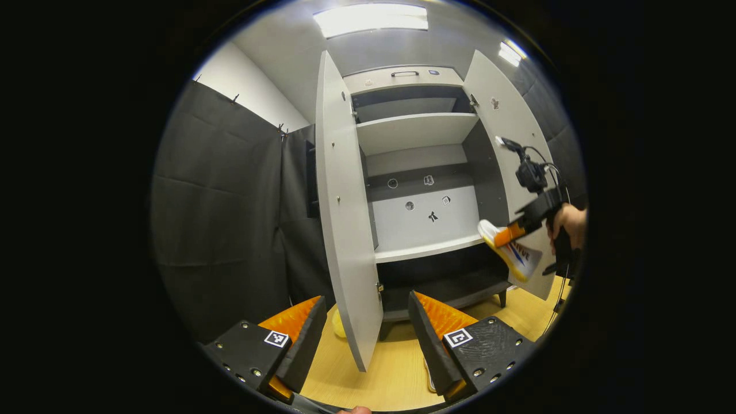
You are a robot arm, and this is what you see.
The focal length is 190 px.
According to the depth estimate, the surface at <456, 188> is 27.8 inches from the camera.
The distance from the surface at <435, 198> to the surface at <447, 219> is 4.2 inches.
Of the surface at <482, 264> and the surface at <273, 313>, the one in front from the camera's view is the surface at <482, 264>.
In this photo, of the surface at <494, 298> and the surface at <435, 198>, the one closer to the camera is the surface at <494, 298>.
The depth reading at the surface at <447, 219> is 27.5 inches.
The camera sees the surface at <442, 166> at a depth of 28.3 inches.
